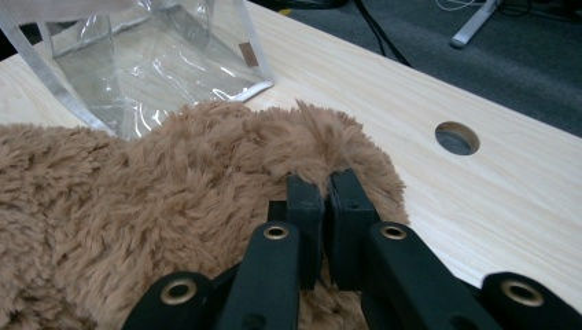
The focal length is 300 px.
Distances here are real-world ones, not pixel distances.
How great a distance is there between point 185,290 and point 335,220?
0.041 meters

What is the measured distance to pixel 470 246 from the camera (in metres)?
0.270

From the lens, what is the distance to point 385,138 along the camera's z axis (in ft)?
1.109

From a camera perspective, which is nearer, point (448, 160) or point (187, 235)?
point (187, 235)

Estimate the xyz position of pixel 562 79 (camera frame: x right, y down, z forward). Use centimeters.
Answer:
(124.1, -39.1, 135.6)

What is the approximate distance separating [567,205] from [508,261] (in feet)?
0.324

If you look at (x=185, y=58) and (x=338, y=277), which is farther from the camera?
(x=185, y=58)

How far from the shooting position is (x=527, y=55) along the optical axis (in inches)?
57.03

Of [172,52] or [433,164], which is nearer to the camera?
[433,164]

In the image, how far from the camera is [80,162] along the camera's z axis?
0.474 ft

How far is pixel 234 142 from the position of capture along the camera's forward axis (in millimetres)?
140

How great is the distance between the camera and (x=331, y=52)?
423 millimetres

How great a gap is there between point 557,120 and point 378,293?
1585mm

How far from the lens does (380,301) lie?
71mm

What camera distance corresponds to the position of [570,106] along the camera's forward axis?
49.54 inches

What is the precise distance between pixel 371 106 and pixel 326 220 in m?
0.299

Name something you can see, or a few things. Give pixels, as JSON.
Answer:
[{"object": "clear bag", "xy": [158, 62]}]

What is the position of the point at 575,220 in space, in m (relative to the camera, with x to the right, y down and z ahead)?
(0.275, 0.054, 0.286)
